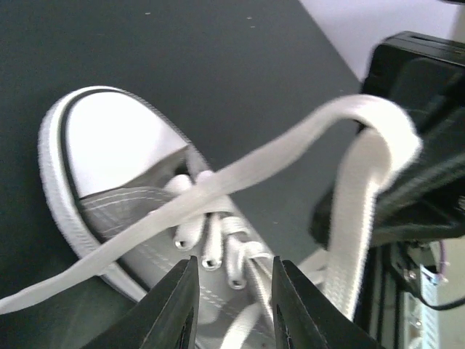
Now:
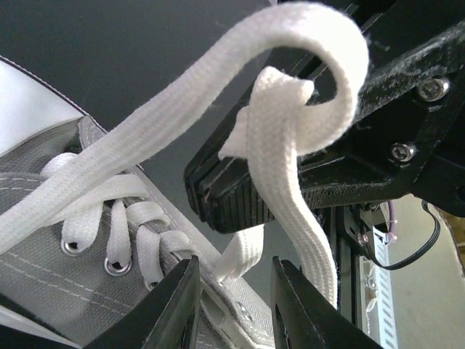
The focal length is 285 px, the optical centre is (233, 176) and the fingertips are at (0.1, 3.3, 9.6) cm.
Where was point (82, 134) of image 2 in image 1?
[188, 160]
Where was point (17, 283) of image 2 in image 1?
[145, 265]
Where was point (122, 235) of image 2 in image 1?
[215, 240]
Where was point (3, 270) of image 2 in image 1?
[138, 254]
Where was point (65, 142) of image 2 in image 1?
[178, 165]
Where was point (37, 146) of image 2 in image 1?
[162, 168]
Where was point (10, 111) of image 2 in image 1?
[147, 142]
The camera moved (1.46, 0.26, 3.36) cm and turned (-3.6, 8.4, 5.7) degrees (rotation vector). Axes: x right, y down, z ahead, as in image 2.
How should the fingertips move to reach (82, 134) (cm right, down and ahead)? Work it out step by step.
Same point in image 1: (188, 160)
Lens distortion: small
With the camera's turn undone = (188, 160) rotated by (3.6, -8.4, -5.7) degrees = (141, 148)
Parallax in x = 141 − 82 = 59 px
Pixels from centre = 141 − 233 = -92 px
Depth = (focal length × move right − pixels from centre × move ahead) ÷ parallax = (285 × 1.46 − (-92) × 3.36) ÷ 59 = (416.1 − (-309.12)) ÷ 59 = 725.22 ÷ 59 = 12.3 cm
Right of the camera = (x − centre x) × depth ÷ focal length = (82 − 233) × 12.3 ÷ 285 = -6.5 cm
Down from the camera = (y − centre y) × depth ÷ focal length = (134 − 176) × 12.3 ÷ 285 = -1.8 cm
From the fingertips = (right, down, depth) − fingertips = (-6.5, -1.8, 12.3) − (0.1, 3.3, 9.6) = (-6.6, -5.1, 2.7) cm
Would closing now pinch that exact spot? no
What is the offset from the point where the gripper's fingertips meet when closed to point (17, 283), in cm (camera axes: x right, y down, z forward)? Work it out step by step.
Same point in image 1: (145, 265)
Lens distortion: small
With the camera's turn undone = (145, 265) rotated by (3.6, -8.4, -5.7) degrees = (108, 261)
Parallax in x = 108 − 17 = 91 px
Pixels from centre = 108 − 233 = -125 px
Depth = (focal length × move right − pixels from centre × move ahead) ÷ parallax = (285 × 1.46 − (-125) × 3.36) ÷ 91 = (416.1 − (-420)) ÷ 91 = 836.1 ÷ 91 = 9.2 cm
Right of the camera = (x − centre x) × depth ÷ focal length = (17 − 233) × 9.2 ÷ 285 = -7.0 cm
Down from the camera = (y − centre y) × depth ÷ focal length = (283 − 176) × 9.2 ÷ 285 = 3.5 cm
From the fingertips = (right, down, depth) − fingertips = (-7.0, 3.5, 9.2) − (0.1, 3.3, 9.6) = (-7.1, 0.2, -0.4) cm
Would closing now pinch that exact spot? no
